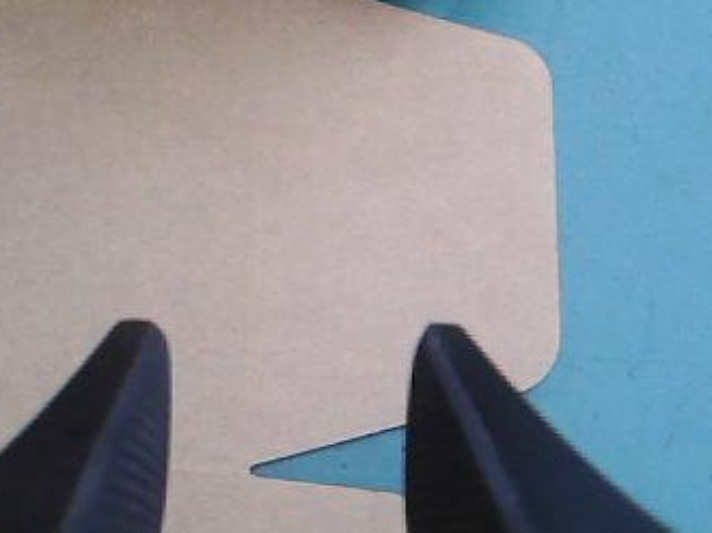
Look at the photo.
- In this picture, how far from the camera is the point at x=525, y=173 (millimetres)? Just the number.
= 378
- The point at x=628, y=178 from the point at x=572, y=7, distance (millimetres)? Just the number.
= 68
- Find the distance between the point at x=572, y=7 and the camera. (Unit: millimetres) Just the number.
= 395
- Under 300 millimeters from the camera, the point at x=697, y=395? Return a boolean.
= false
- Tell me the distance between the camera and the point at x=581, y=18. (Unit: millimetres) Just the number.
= 394
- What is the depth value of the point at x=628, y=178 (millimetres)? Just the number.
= 380
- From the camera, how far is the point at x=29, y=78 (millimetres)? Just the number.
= 381
